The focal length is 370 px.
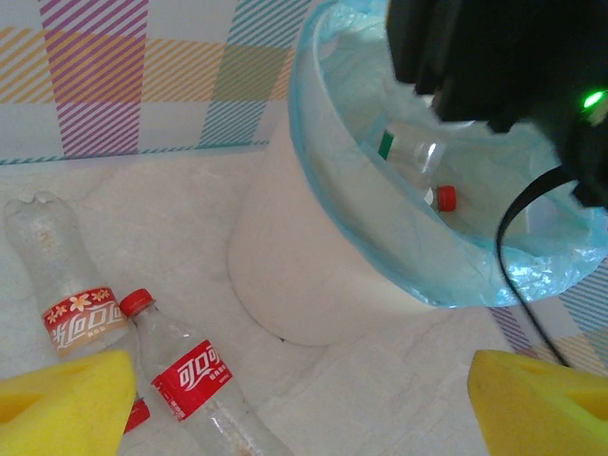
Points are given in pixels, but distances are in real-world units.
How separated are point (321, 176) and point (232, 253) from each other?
24.5 cm

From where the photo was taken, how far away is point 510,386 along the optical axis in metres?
0.08

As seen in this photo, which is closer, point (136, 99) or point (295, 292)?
point (295, 292)

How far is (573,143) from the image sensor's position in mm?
106

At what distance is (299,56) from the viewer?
252 mm

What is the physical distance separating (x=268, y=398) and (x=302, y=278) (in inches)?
6.95

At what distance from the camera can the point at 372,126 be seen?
1.416ft

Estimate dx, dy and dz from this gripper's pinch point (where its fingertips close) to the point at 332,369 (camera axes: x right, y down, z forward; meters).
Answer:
(0.042, 0.139, 0.370)

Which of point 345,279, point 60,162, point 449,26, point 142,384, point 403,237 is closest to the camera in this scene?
point 449,26

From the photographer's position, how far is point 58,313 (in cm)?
32.5

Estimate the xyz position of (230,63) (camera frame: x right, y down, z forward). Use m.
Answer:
(-0.082, -0.201, 0.449)

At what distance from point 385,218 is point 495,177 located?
240 mm

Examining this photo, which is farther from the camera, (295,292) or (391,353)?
(391,353)

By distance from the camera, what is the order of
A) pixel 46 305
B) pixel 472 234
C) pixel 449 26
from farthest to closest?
1. pixel 472 234
2. pixel 46 305
3. pixel 449 26

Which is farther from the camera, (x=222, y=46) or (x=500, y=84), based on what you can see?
(x=222, y=46)

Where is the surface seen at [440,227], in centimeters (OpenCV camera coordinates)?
(7.9, -0.1, 20.7)

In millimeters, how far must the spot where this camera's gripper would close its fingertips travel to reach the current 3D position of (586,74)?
108

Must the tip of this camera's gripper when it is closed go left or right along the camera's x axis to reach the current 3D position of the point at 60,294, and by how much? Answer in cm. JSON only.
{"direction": "left", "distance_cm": 21.6}

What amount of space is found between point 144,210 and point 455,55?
1.385ft

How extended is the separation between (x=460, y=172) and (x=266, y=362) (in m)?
0.31

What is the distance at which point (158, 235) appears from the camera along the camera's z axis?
17.93 inches

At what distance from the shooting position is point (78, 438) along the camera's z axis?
0.233 ft

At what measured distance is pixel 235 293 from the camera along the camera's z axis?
0.46m

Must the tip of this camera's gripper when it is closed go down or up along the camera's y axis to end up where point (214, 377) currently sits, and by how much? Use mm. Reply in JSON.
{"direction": "down", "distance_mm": 105}

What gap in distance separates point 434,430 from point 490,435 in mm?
467

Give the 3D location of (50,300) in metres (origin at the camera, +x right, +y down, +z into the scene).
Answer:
(-0.223, 0.064, 0.333)

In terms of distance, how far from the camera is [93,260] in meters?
0.41
